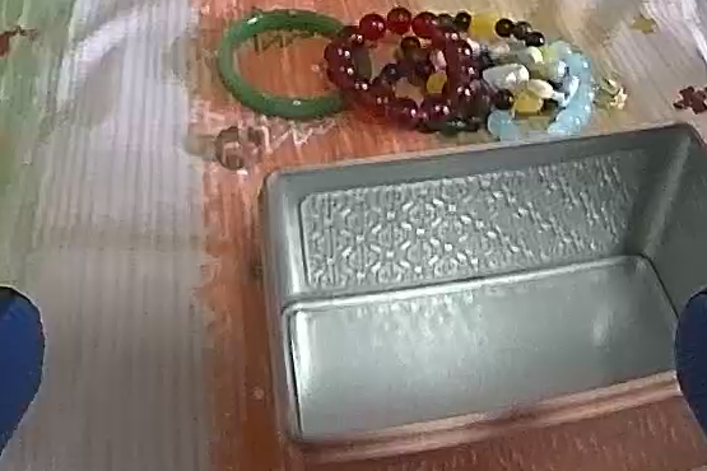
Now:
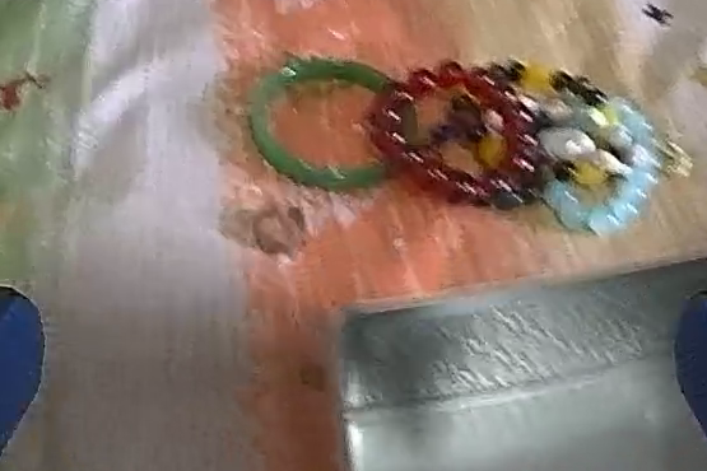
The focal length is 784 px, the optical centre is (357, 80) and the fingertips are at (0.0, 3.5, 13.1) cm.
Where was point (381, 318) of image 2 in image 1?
[316, 194]
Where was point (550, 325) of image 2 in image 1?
[478, 210]
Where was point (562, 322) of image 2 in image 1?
[490, 208]
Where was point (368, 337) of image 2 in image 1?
[307, 217]
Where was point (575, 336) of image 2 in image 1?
[504, 225]
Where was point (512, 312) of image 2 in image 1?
[441, 193]
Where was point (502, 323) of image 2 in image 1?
[432, 205]
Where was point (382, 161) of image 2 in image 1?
[336, 93]
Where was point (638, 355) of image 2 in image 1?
[568, 252]
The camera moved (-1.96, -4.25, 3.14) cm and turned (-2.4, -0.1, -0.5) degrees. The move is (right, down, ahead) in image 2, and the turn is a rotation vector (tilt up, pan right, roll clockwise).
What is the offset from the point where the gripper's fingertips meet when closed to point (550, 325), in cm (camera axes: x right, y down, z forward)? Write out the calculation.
Same point in image 1: (478, 210)
Lens distortion: too large to triangulate
Estimated depth ≈ 21.4 cm
Right of the camera ≈ 5.6 cm
Down from the camera ≈ 7.1 cm
Offset = (right, down, depth) − fingertips = (5.6, 7.1, 21.4) − (0.0, 3.5, 13.1) = (5.6, 3.6, 8.3) cm
Would closing now pinch that exact spot? no
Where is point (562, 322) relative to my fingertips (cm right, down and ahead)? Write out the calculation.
Same point in image 1: (490, 208)
Lens distortion: too large to triangulate
Estimated depth ≈ 21.5 cm
Right of the camera ≈ 6.0 cm
Down from the camera ≈ 7.1 cm
Offset = (right, down, depth) − fingertips = (6.0, 7.1, 21.5) − (0.0, 3.5, 13.1) = (6.0, 3.6, 8.4) cm
Would closing now pinch that exact spot? no
